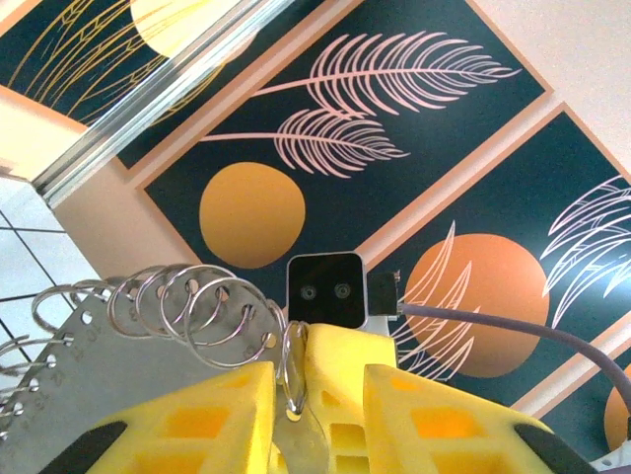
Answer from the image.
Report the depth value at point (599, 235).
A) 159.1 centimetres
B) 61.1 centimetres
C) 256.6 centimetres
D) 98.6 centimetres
B)
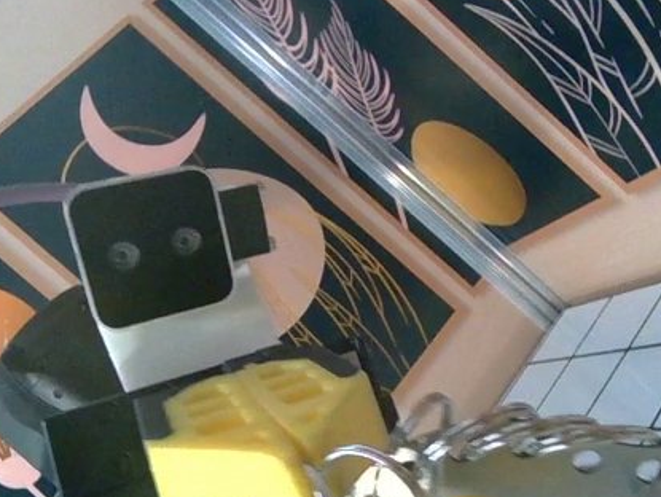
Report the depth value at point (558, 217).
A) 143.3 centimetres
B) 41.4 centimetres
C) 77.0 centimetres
C)
